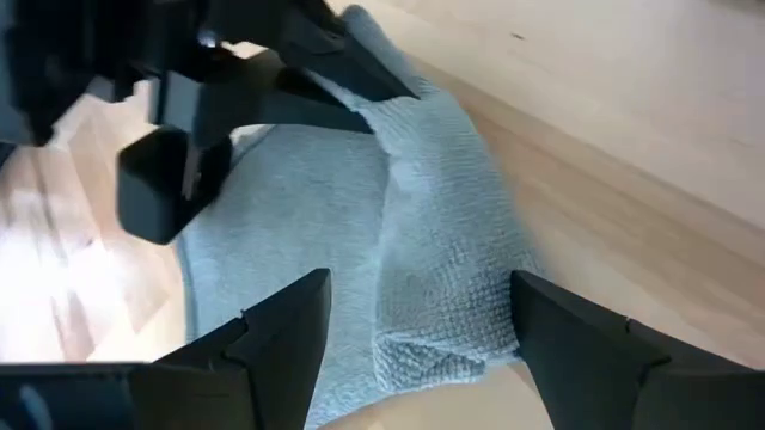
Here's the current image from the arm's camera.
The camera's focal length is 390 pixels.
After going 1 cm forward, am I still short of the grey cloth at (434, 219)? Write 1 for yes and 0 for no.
1

